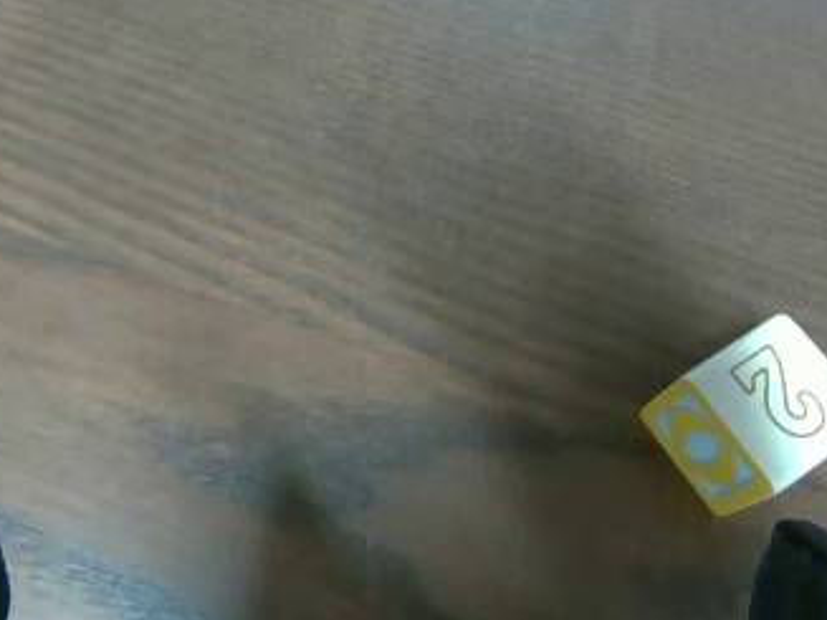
What is the distance that the fingertips are from the cube @ column 762, row 411? Use a full sentence.
Answer:
Measured at the fingertips, my distance to the cube @ column 762, row 411 is 11.2 cm.
